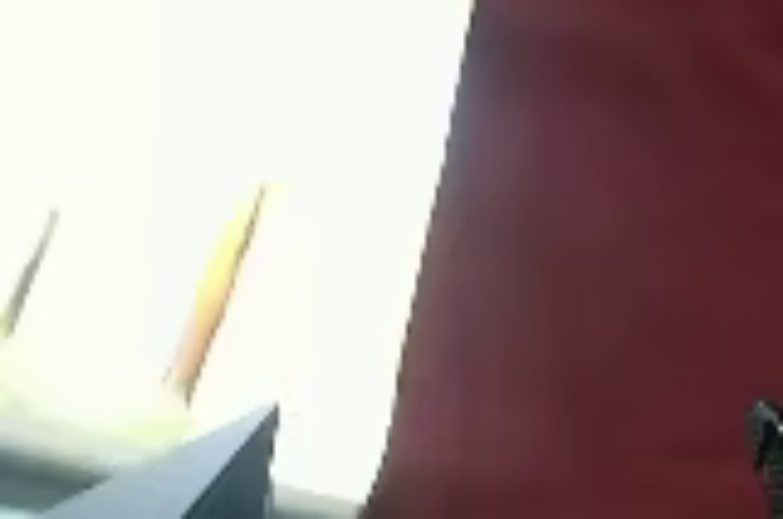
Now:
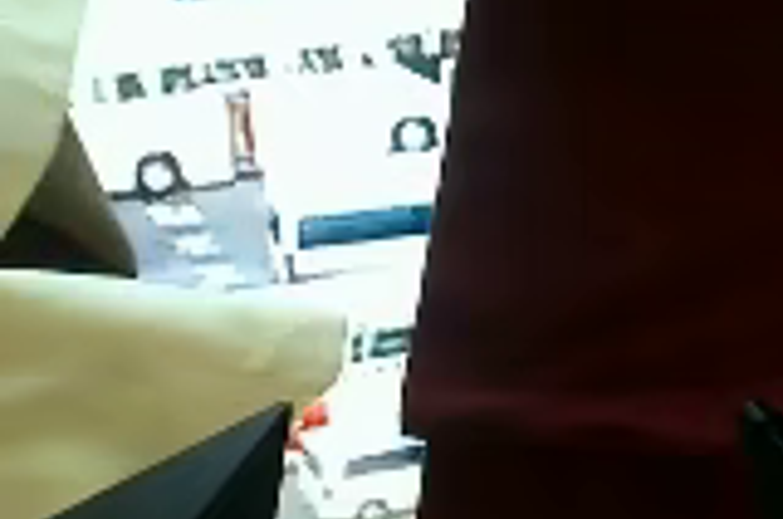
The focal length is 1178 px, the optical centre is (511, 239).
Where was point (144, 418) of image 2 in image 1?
out of view
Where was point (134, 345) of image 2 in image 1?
out of view
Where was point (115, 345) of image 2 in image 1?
out of view
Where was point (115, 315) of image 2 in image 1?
out of view
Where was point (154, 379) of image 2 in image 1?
out of view
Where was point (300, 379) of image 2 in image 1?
out of view
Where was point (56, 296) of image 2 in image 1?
out of view
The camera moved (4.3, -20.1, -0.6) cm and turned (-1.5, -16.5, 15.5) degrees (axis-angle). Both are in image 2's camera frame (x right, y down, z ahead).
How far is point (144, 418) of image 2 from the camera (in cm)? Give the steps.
Match in image 1: out of view, so can't triangulate
Depth ≈ 25.1 cm
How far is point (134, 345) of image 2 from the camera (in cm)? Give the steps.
Match in image 1: out of view, so can't triangulate
Depth ≈ 24.2 cm
